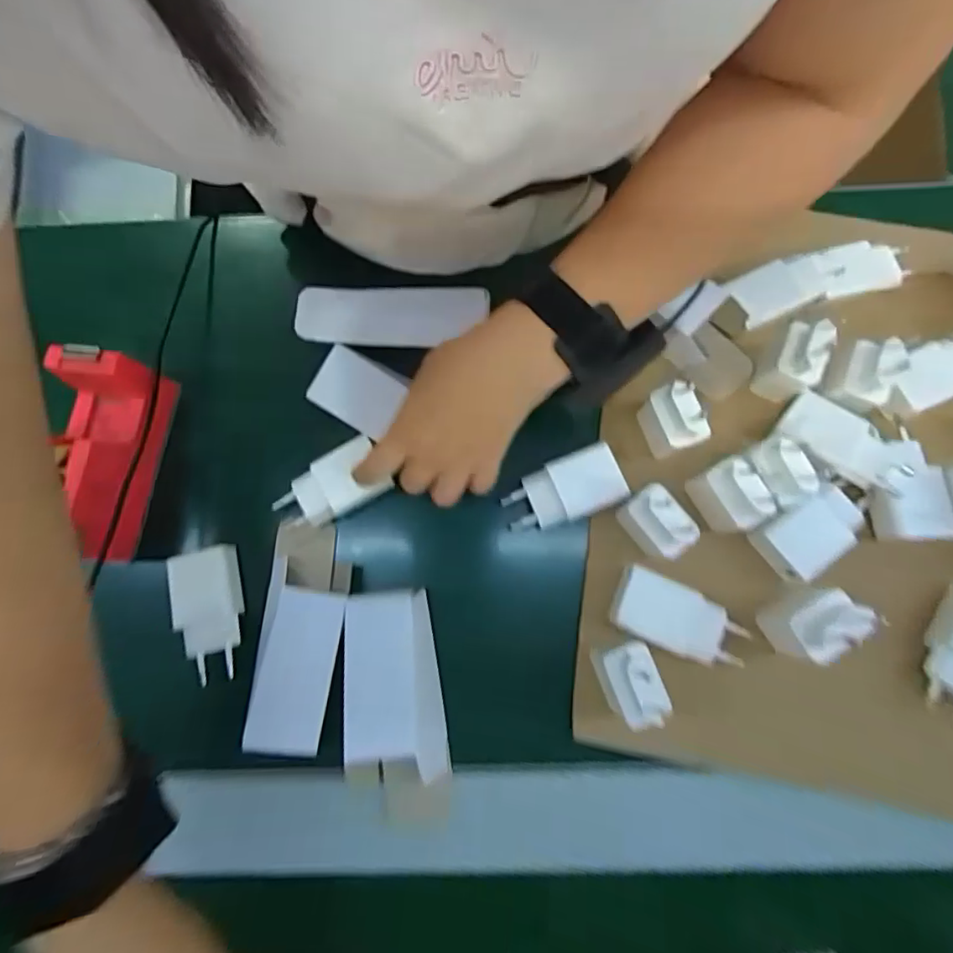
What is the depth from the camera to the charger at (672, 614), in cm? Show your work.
Opposite edges: (613, 603), (741, 662)
Physical span across the line of sight ≈ 8.9 cm
Span in pixels = √((741 - 613)² + (662 - 603)²) = 141 px
Focal length ≈ 580 px
Distance from the camera = focal length × physical span / span in pixels = 580 × 8.9 / 141 = 36.6 cm
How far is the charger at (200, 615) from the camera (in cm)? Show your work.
Opposite edges: (210, 546), (229, 679)
Physical span across the line of sight ≈ 8.7 cm
Span in pixels = √((229 - 210)² + (679 - 546)²) = 134 px
Distance from the camera = focal length × physical span / span in pixels = 580 × 8.7 / 134 = 37.7 cm
